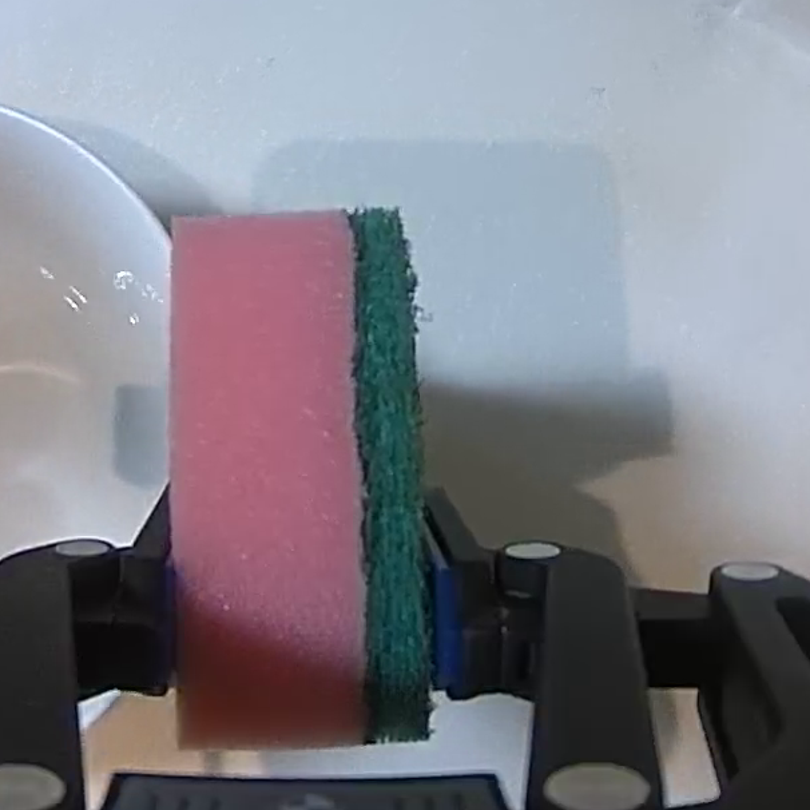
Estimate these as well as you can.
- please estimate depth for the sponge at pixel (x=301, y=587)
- about 0.102 m
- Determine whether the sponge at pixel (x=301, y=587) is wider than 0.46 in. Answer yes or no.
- yes
